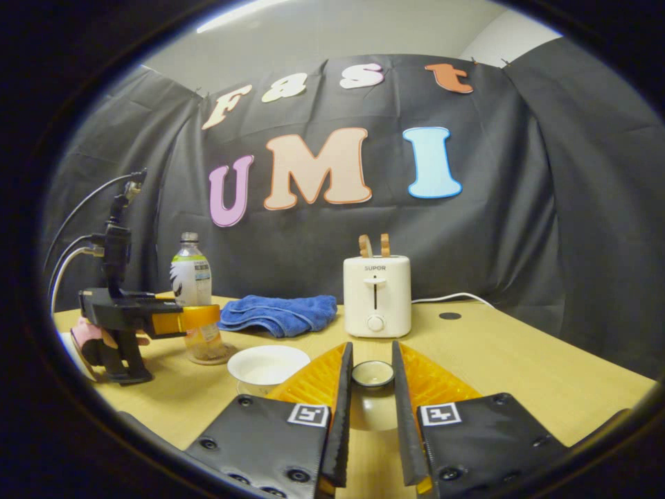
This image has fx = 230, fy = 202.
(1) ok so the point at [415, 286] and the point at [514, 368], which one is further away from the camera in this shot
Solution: the point at [415, 286]
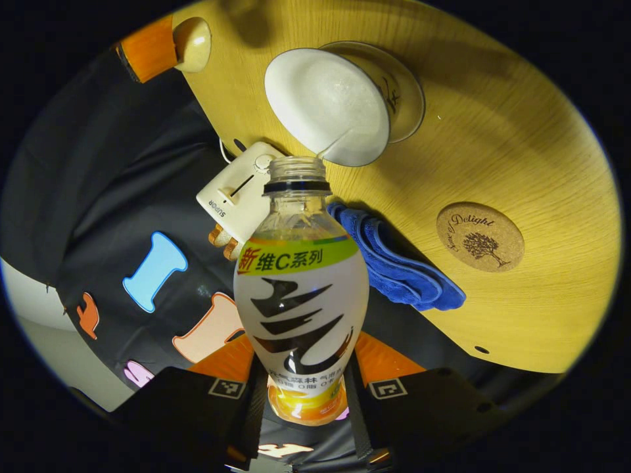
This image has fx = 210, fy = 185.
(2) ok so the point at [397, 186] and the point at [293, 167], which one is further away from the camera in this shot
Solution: the point at [397, 186]
